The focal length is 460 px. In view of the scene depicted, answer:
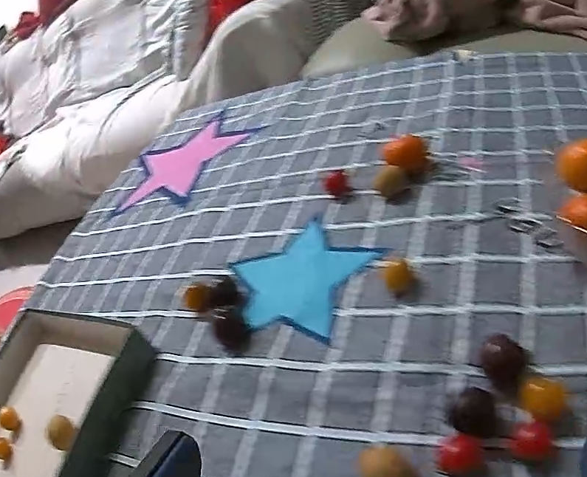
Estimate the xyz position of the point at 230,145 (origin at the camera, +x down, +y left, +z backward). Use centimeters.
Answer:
(-11.9, 8.3, -57.7)

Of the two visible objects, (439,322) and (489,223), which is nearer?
(439,322)

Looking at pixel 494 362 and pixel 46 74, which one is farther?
pixel 46 74

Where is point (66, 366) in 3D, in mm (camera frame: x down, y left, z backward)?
(109, 220, -380)

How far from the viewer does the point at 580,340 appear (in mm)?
213

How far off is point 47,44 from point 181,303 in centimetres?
235.1

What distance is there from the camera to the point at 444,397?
22.4 centimetres

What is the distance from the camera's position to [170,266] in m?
0.43

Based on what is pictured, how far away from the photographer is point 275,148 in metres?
0.52

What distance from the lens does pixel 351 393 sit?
25.0 centimetres

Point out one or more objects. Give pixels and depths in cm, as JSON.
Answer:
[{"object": "yellow fruit", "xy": [542, 399], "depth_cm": 18.3}, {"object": "tomato", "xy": [336, 182], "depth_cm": 39.3}, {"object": "brown kiwi", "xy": [389, 472], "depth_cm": 18.7}]

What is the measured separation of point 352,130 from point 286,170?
0.09 meters

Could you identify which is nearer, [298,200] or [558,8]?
[298,200]

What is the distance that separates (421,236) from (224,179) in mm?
263

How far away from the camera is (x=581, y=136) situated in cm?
34.4

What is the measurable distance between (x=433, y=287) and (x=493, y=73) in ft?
1.11

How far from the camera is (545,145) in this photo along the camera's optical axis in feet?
1.15

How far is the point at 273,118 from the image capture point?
0.59 meters
